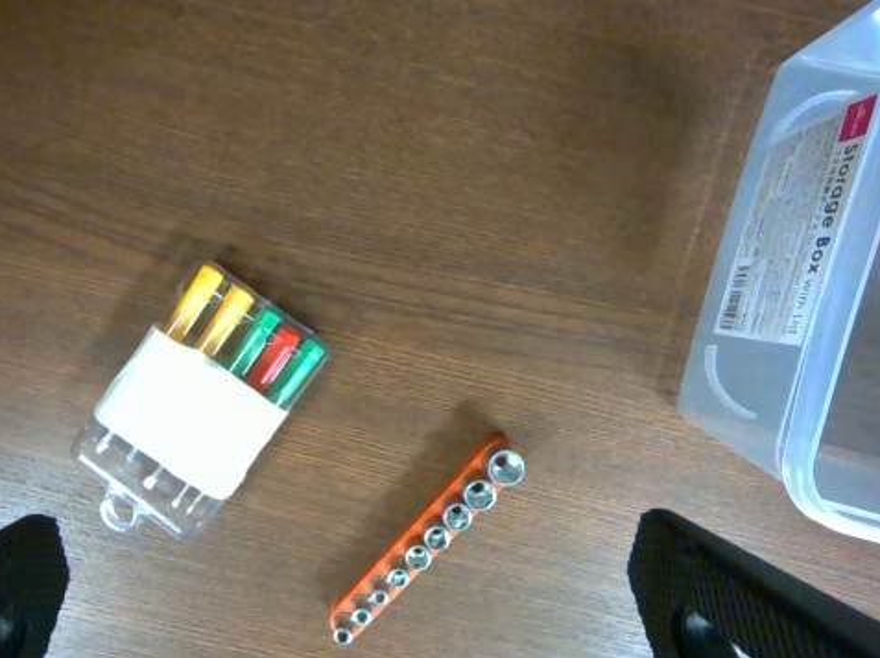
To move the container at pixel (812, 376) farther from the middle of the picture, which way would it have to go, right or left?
Right.
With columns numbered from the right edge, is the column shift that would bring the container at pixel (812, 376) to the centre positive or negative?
Positive.
